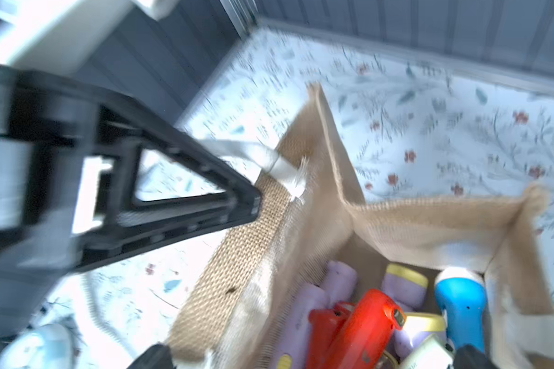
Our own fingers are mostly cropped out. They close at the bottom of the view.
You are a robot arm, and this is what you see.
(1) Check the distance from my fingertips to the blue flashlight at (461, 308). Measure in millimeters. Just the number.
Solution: 227
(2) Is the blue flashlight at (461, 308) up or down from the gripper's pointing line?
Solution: down
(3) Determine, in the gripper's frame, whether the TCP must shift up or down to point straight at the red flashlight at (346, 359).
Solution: down
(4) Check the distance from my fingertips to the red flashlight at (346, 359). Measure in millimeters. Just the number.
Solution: 151
